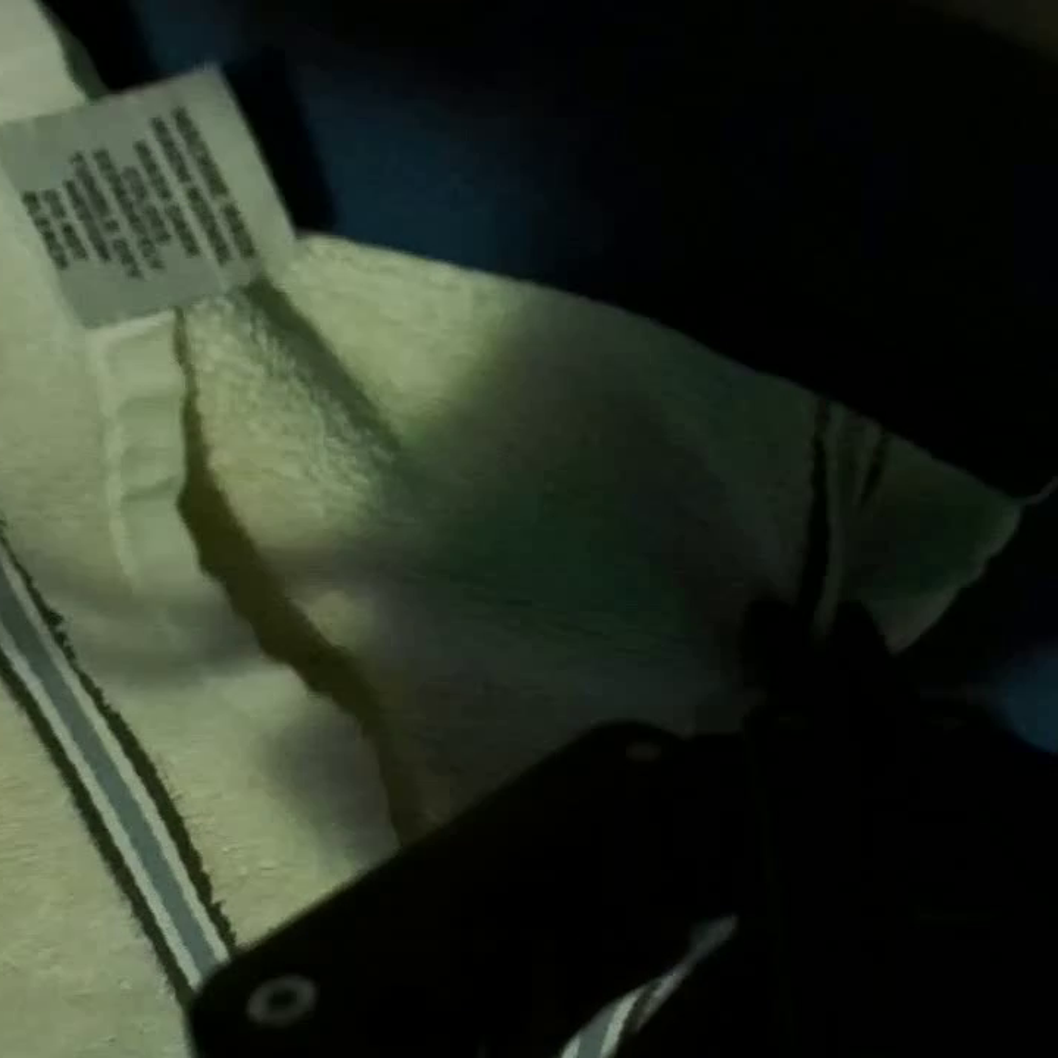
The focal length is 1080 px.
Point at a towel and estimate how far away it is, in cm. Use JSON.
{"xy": [180, 582], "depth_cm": 18.1}
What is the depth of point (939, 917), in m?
0.098
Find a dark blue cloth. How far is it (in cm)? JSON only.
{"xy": [930, 229], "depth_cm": 16.8}
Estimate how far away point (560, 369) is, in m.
0.169
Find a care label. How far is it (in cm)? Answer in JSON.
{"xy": [134, 171], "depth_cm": 16.0}
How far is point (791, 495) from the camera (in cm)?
16.6
